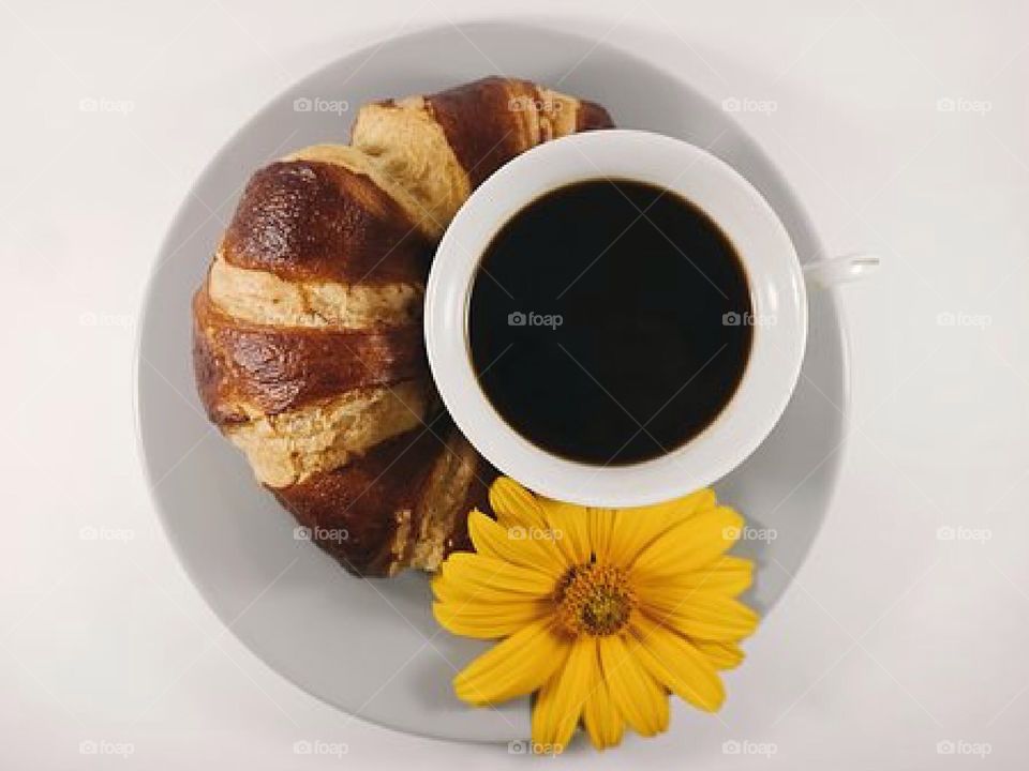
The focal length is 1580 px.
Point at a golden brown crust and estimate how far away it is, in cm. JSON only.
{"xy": [360, 321], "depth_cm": 37.7}
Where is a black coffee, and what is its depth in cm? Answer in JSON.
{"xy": [610, 321], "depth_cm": 39.0}
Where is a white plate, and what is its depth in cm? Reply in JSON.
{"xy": [255, 531], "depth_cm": 42.4}
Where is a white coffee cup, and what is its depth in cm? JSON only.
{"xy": [765, 319], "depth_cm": 38.4}
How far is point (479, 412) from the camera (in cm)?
38.1
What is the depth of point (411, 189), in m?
0.392
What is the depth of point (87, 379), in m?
0.466
